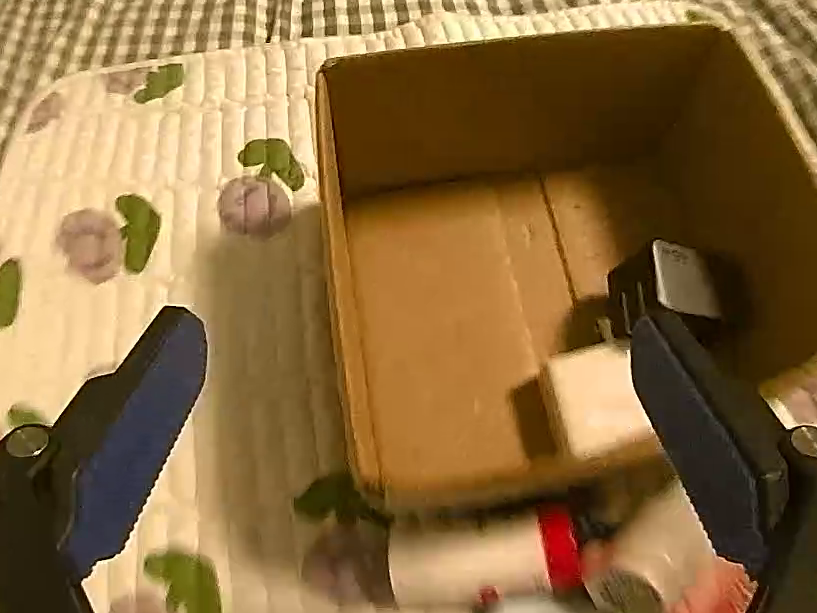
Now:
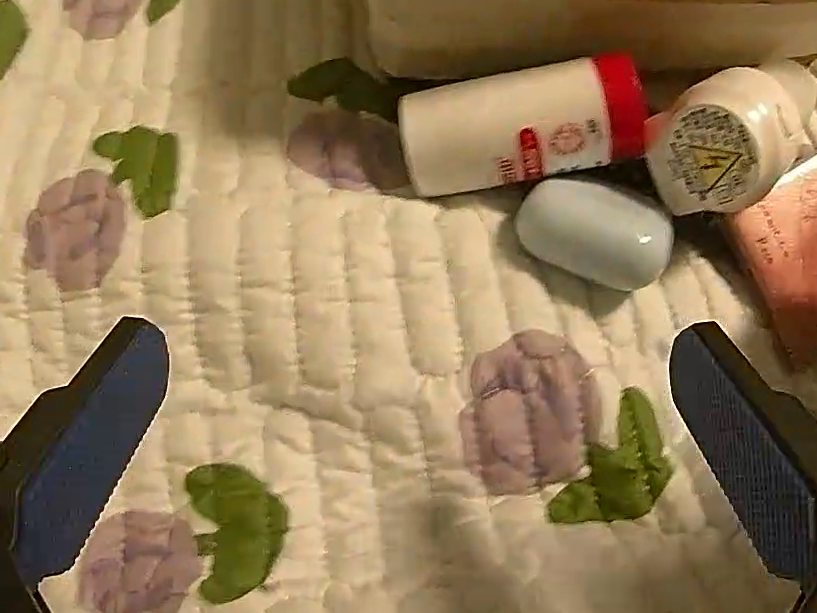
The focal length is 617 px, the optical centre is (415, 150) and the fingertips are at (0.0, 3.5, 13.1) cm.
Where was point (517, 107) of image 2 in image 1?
[478, 571]
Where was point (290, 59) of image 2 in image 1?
[292, 478]
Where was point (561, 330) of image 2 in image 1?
out of view
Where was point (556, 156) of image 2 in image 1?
[510, 599]
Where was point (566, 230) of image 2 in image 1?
out of view
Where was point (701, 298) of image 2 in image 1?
out of view
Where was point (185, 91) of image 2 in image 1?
[209, 511]
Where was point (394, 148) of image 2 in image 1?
[383, 574]
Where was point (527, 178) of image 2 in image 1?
[488, 605]
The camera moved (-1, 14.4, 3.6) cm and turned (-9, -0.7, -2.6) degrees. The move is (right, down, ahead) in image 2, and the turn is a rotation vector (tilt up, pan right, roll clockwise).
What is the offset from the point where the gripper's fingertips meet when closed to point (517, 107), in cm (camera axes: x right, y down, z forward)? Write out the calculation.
Same point in image 1: (478, 571)
Lens distortion: too large to triangulate
Estimated depth ≈ 18.3 cm
Right of the camera = (x - centre x) · depth / focal length = (517 - 415) · 18.3 / 617 = 3.0 cm
Down from the camera = (y - centre y) · depth / focal length = (107 - 150) · 18.3 / 617 = -1.3 cm
From the fingertips = (right, down, depth) - fingertips = (3.0, -1.3, 18.3) - (0.0, 3.5, 13.1) = (3.0, -4.8, 5.2) cm
Would the fingertips close on that exact spot? no
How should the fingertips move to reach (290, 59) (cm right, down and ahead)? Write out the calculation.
Same point in image 1: (292, 478)
Lens distortion: too large to triangulate
Estimated depth ≈ 23.9 cm
Right of the camera ≈ -5.0 cm
Down from the camera ≈ -3.6 cm
From the fingertips = (right, down, depth) - fingertips = (-5.0, -3.6, 23.9) - (0.0, 3.5, 13.1) = (-5.0, -7.1, 10.8) cm
Would the fingertips close on that exact spot? no
